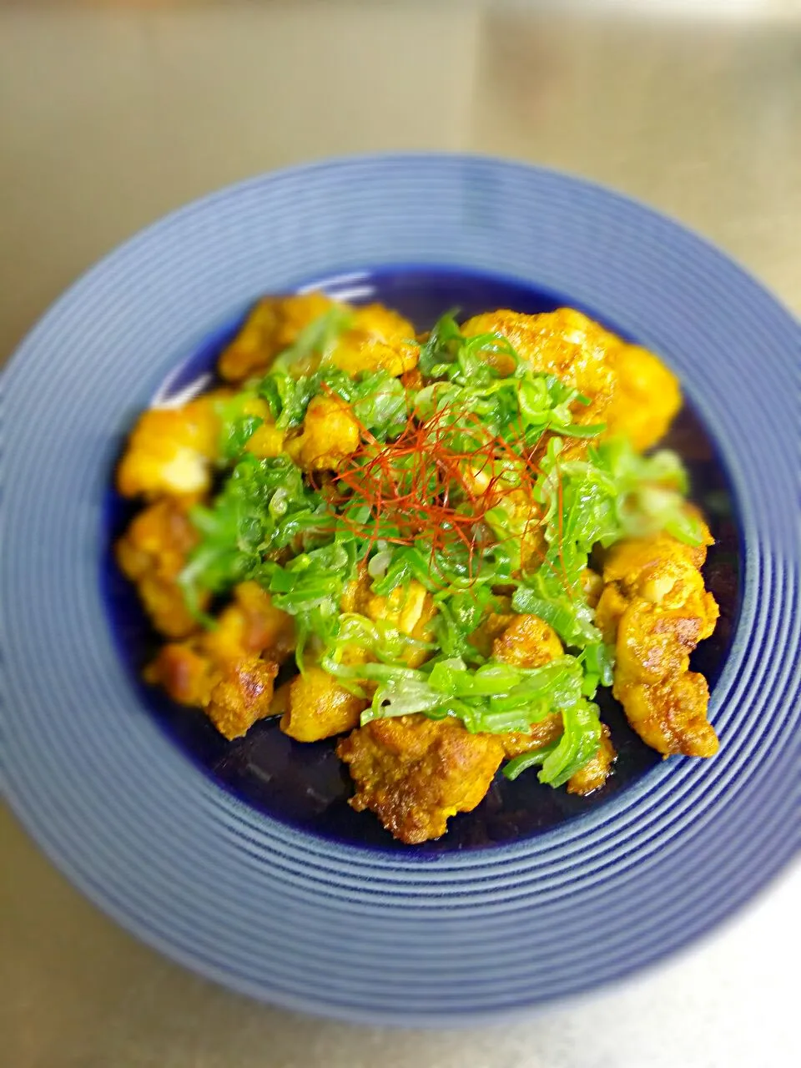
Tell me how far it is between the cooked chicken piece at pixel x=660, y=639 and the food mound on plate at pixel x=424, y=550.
About 3.1 in apart.
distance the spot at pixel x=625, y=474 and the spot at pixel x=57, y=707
My estimate is 7.5 in.
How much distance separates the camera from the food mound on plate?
The food mound on plate sits about 13.8 in away.
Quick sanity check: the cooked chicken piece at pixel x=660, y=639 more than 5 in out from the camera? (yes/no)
yes
